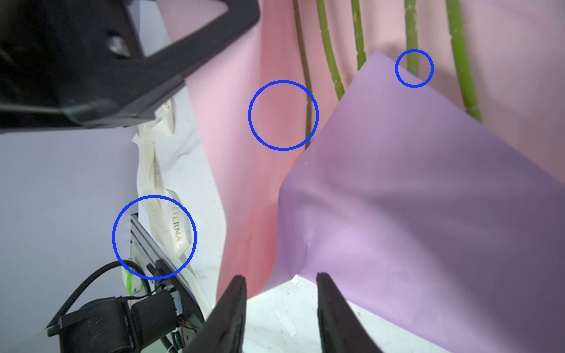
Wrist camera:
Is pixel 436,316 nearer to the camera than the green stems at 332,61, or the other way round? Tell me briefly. Pixel 436,316 is closer.
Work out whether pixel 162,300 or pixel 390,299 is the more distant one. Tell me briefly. It's pixel 162,300.
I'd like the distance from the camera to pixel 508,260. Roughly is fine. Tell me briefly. Depth: 10 centimetres.
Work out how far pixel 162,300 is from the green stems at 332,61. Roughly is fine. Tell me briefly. Just about 39 centimetres.
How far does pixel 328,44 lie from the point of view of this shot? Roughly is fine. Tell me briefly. Approximately 15 centimetres.
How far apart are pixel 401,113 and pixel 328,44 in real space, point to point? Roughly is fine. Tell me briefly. It's about 7 centimetres.
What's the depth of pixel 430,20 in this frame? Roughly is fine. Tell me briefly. Around 11 centimetres.
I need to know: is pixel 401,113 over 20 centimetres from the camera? no
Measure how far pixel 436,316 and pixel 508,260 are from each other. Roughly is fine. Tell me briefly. Roughly 5 centimetres.
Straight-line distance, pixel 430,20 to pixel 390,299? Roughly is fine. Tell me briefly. My estimate is 16 centimetres.
